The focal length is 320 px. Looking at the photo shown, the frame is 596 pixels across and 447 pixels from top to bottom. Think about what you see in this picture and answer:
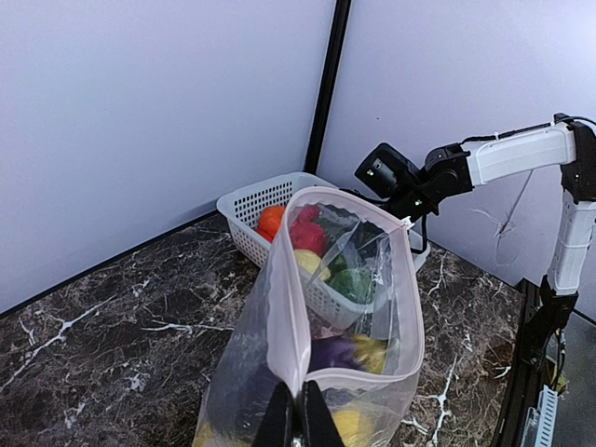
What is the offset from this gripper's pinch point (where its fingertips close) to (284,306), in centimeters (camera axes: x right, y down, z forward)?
(-0.4, -2.7, 1.1)

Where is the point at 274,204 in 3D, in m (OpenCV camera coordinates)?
(-0.034, -0.045, 0.692)

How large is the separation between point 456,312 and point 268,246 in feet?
1.328

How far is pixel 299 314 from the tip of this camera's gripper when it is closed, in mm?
26

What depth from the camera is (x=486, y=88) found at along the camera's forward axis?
0.608 metres

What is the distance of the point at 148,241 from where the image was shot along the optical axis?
0.634 metres

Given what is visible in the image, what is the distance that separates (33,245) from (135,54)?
363mm

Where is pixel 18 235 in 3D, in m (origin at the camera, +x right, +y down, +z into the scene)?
(-0.444, 0.017, 0.390)

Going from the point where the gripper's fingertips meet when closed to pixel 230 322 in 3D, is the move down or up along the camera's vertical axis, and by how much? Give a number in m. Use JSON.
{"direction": "down", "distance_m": 0.101}

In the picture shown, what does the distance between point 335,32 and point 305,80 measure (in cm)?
17.3

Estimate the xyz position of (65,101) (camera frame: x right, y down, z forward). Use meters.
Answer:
(-0.340, -0.186, 0.376)

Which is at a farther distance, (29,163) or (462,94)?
(462,94)

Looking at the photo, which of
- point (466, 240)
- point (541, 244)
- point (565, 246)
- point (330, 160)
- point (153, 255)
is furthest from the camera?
point (330, 160)

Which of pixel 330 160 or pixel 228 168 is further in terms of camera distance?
pixel 330 160

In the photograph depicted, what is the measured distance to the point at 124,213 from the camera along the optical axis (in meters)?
0.562

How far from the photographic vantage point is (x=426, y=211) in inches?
18.00

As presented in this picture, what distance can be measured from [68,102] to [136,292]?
33.2 centimetres

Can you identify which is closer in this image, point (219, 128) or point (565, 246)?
point (565, 246)

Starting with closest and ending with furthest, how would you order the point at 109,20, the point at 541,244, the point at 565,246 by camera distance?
the point at 109,20, the point at 565,246, the point at 541,244

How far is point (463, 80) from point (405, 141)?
229 millimetres

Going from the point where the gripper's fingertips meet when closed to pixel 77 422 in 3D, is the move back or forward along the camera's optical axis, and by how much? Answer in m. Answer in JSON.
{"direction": "forward", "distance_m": 0.202}

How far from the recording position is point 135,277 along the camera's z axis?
0.523 m

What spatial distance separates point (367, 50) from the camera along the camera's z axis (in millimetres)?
765

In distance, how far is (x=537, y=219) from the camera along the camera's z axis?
62.8 centimetres

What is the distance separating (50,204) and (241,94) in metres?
0.453

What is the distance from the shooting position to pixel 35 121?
1.148 ft

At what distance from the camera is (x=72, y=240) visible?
1.592 ft
